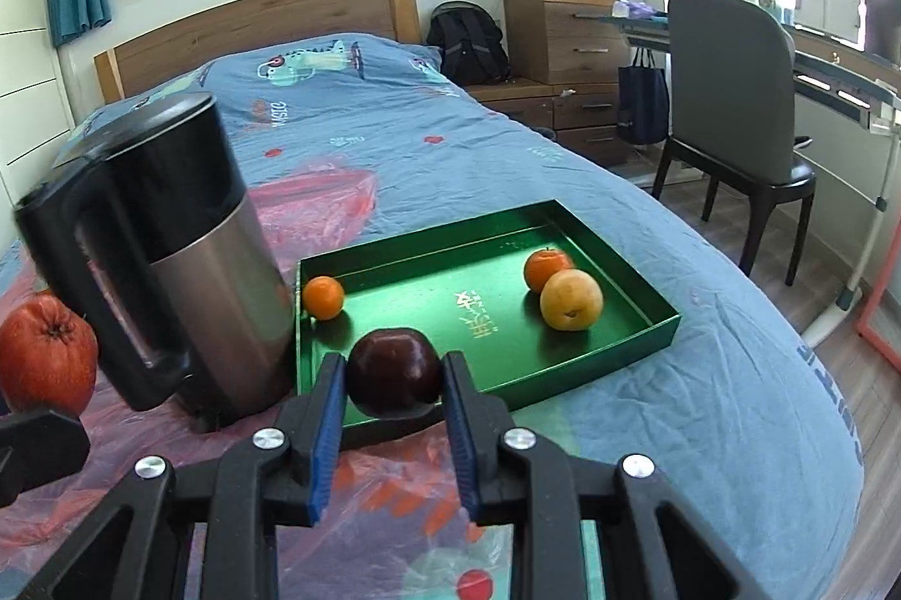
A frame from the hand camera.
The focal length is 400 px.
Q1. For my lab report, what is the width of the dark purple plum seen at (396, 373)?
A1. About 1.1 inches, judging by the image.

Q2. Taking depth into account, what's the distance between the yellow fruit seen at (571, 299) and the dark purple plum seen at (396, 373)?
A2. Around 8.9 inches, point to point.

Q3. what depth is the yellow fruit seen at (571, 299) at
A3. It's roughly 11.3 inches from the lens.

